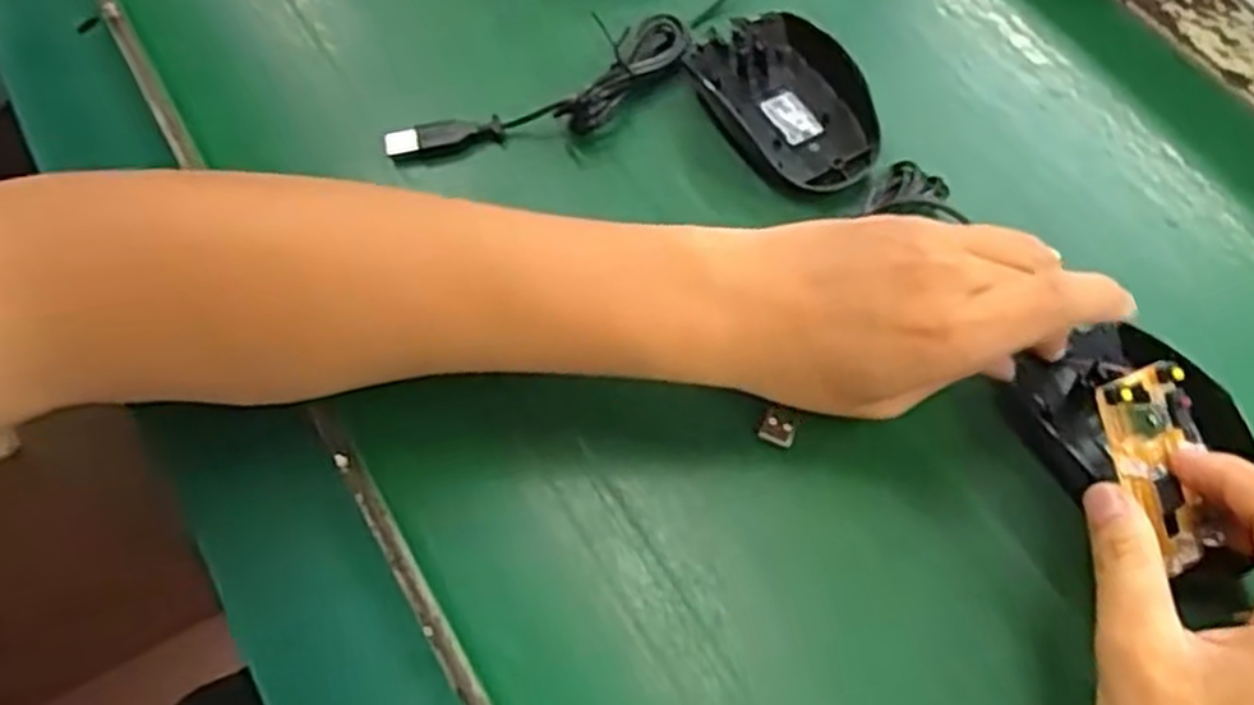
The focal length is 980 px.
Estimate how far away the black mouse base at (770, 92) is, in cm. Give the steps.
Endpoints: (732, 19), (846, 191)
Actual size ≈ 9.2 cm
Apparent size = √((846 − 732)² + (191 − 19)²) = 206 px
Distance from the camera = focal length × actual size ÷ apparent size = 980 × 9.2 ÷ 206 = 43.8 cm
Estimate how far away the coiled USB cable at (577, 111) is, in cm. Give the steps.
Endpoints: (393, 164), (689, 32)
Actual size ≈ 14.1 cm
Apparent size = √((689 − 393)² + (164 − 32)²) = 324 px
Distance from the camera = focal length × actual size ÷ apparent size = 980 × 14.1 ÷ 324 = 42.6 cm
